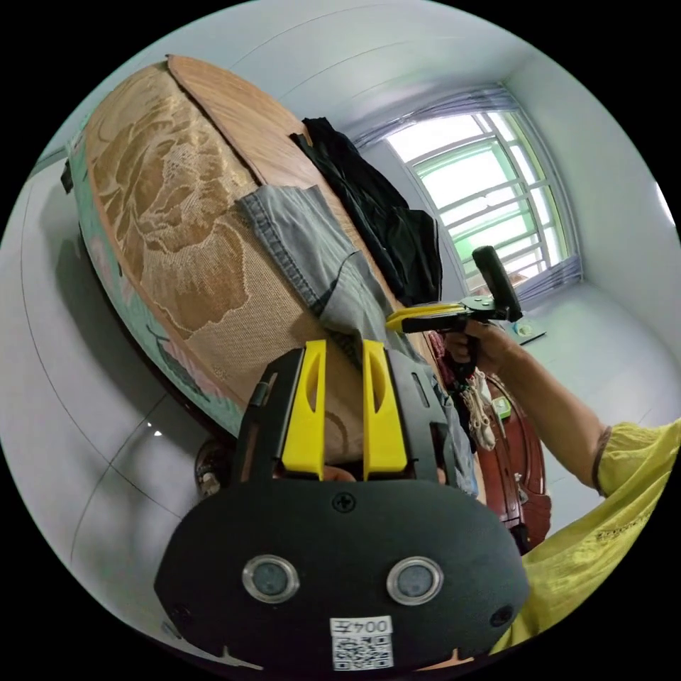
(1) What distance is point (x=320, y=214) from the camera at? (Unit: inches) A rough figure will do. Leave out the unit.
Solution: 13
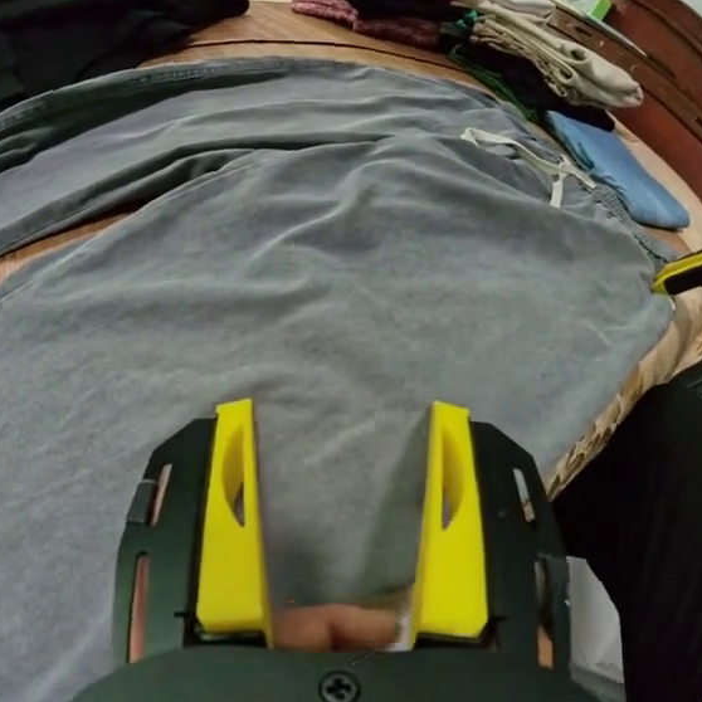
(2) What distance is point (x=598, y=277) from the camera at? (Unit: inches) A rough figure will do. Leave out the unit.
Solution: 16
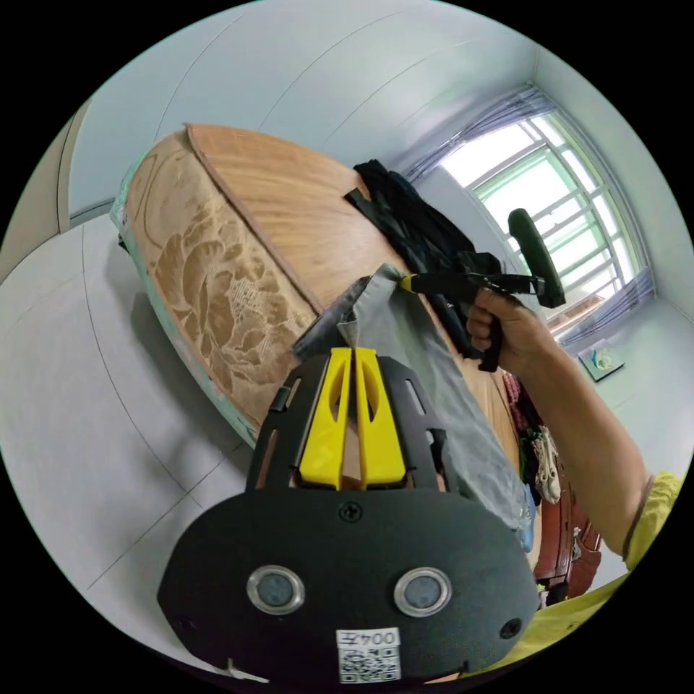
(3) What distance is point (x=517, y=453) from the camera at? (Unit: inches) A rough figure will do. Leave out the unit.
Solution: 44
